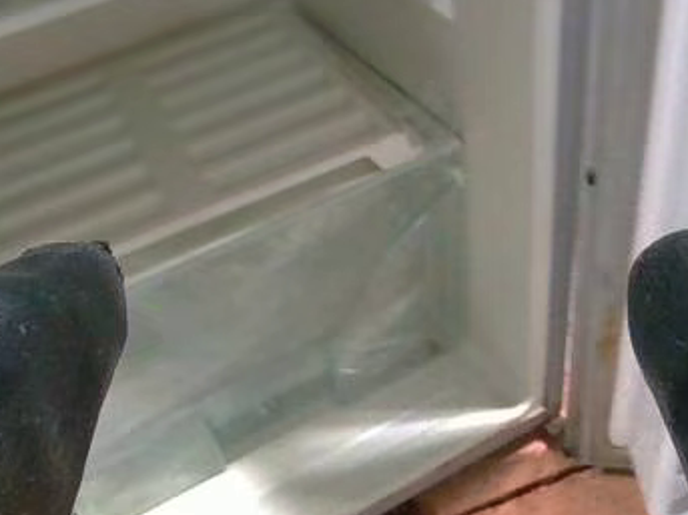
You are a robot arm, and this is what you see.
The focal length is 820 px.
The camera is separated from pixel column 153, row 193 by 54.6 cm.
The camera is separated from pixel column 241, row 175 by 54.6 cm.
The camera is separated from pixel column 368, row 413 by 69.5 cm.
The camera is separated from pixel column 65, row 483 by 8.5 cm.
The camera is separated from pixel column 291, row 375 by 65.7 cm.
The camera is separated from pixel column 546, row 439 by 71.7 cm.
